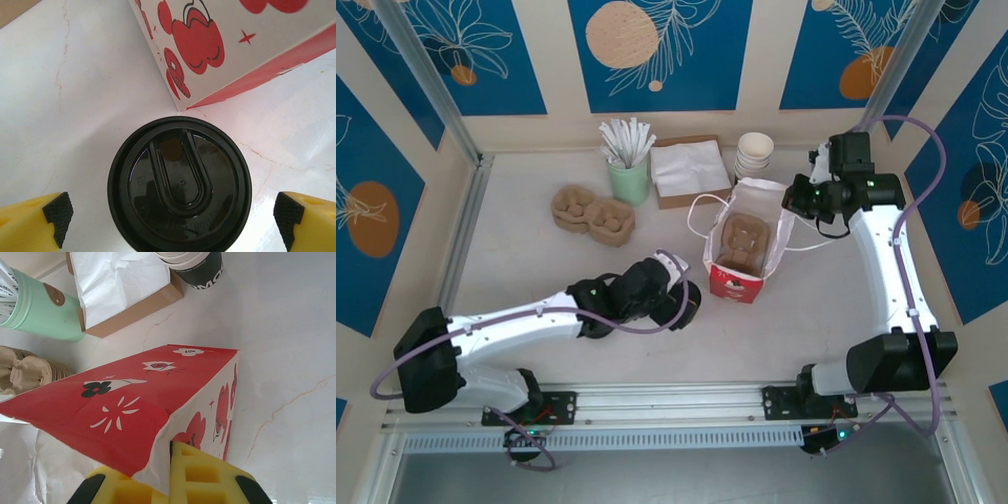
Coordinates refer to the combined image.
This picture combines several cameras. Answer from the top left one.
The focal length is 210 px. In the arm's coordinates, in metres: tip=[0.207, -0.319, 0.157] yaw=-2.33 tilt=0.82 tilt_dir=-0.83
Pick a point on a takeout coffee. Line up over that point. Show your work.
Takeout coffee: pixel (179, 183)
Where the gripper would land: (168, 203)
Gap right in the picture ~ 0.007 m
Gap up in the picture ~ 0.010 m
Picture right, in the arm's axes = (cos(yaw), sin(yaw)) = (cos(-2.33), sin(-2.33)) = (-0.688, -0.725)
Picture up, in the arm's axes = (-sin(yaw), cos(yaw)) = (0.725, -0.688)
Move = gap right * picture right + gap up * picture up = 0.007 * (-0.688, -0.725) + 0.010 * (0.725, -0.688) = (0.002, -0.012) m
Goal = tip + move = (0.207, -0.319) + (0.002, -0.012) = (0.209, -0.331) m
Distance to move = sqrt(0.002**2 + (-0.012)**2) = 0.012 m
Lined up to begin with (within 0.02 m)? 0.012 < 0.02, so yes
